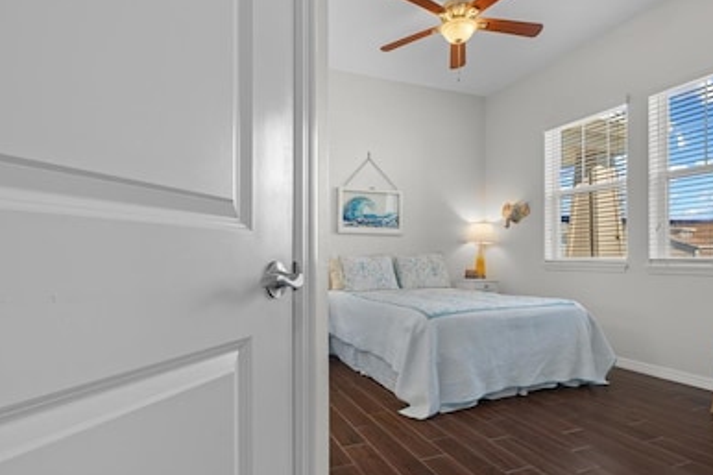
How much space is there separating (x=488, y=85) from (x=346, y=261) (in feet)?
8.96

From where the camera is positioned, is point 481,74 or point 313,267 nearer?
point 313,267

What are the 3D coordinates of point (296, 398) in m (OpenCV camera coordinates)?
(-0.11, 0.30, 0.80)

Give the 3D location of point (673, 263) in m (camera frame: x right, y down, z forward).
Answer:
(2.44, 0.22, 3.54)

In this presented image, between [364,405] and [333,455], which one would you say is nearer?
[333,455]

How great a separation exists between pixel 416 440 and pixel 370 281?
2.30 metres

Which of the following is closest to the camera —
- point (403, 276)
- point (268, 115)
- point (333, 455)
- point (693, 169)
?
point (268, 115)

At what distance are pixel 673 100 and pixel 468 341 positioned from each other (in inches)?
102

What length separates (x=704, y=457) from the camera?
213cm

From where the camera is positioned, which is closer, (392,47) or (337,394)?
(337,394)

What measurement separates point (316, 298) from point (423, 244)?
453 centimetres

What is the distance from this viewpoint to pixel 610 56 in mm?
4138

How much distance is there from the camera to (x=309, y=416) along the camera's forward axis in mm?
812

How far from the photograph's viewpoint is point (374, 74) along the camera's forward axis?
5.06 m

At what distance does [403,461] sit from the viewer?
2055mm

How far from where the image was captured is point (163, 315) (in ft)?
1.75

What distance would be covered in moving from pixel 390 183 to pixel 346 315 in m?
1.91

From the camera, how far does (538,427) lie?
8.12 feet

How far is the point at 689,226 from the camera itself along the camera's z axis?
350cm

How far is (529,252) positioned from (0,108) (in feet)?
16.7

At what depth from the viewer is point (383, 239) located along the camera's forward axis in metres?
5.07

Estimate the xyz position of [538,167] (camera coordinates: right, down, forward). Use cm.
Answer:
(195, -73, 493)

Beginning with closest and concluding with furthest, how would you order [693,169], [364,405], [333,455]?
[333,455] → [364,405] → [693,169]
